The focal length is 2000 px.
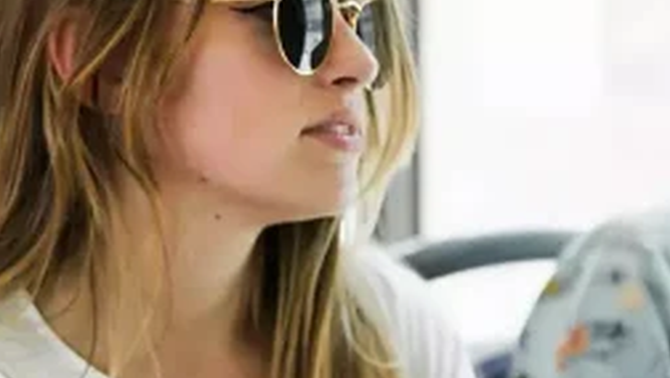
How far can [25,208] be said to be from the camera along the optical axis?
101 centimetres

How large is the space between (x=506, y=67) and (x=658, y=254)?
84 cm

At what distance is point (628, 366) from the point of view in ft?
3.71

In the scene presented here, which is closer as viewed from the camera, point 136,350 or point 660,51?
point 136,350

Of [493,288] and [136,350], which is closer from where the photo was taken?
[136,350]

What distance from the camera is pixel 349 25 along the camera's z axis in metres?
0.96

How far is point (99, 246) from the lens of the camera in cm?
101

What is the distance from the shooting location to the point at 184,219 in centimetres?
100

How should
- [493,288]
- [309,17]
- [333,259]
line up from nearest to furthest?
[309,17] → [333,259] → [493,288]

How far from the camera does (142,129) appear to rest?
971 millimetres

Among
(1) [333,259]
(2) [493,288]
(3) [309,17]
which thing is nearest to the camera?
(3) [309,17]

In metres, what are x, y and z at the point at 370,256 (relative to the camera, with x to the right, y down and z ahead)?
(0.02, 0.04, 1.19)

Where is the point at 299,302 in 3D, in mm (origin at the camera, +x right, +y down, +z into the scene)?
(-19, 61, 1079)

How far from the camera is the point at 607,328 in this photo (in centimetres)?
114

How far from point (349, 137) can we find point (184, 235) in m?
0.12

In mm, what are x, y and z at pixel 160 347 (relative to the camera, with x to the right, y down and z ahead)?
(-90, 81, 1026)

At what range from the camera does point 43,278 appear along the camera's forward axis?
1002 millimetres

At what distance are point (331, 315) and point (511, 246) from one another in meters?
0.59

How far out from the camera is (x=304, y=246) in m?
1.09

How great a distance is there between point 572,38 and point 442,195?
23 cm

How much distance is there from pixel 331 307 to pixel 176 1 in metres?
0.22

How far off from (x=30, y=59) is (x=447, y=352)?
0.32 m
